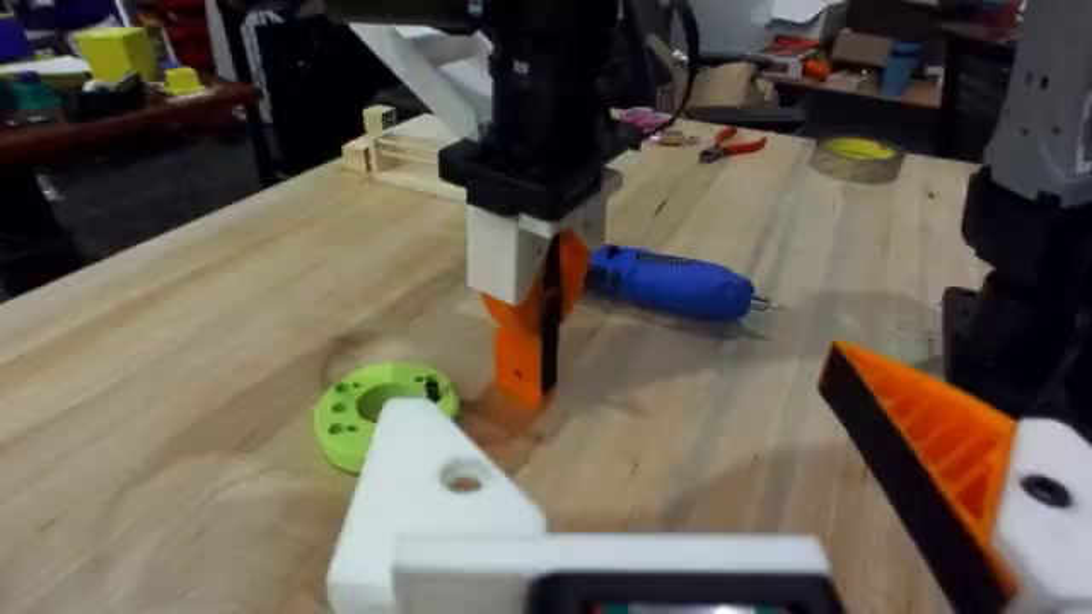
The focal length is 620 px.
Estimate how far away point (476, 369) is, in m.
0.451
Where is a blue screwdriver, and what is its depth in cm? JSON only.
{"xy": [679, 287], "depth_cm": 48.6}
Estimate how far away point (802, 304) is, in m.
0.528
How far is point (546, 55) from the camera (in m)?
0.265
